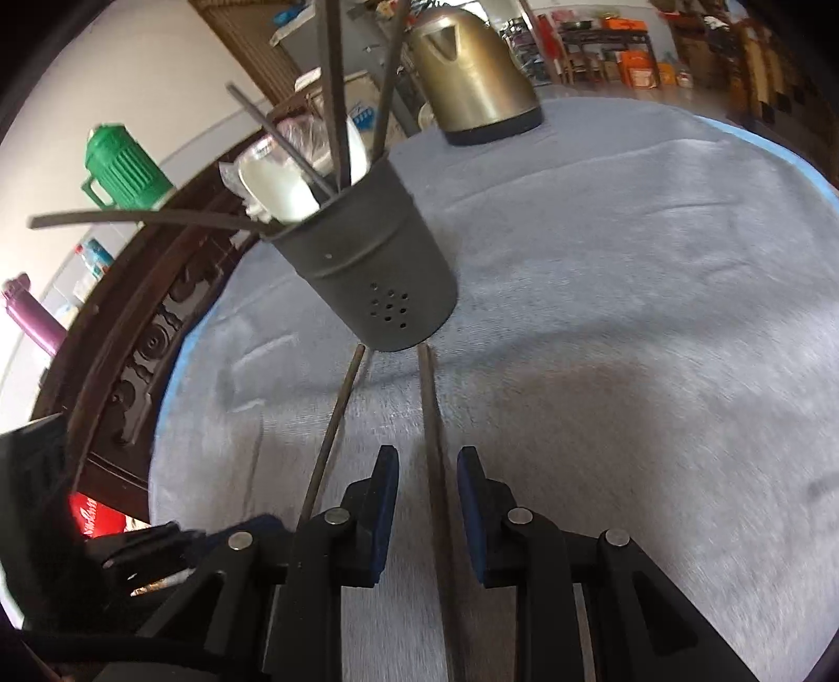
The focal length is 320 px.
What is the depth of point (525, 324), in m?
0.17
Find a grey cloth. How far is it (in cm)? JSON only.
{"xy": [636, 349], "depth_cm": 13.1}
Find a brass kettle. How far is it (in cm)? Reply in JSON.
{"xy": [482, 98], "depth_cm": 29.0}
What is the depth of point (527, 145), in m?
0.30
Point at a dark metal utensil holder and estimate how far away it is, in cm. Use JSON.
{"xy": [368, 254], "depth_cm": 14.5}
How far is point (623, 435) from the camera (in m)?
0.12
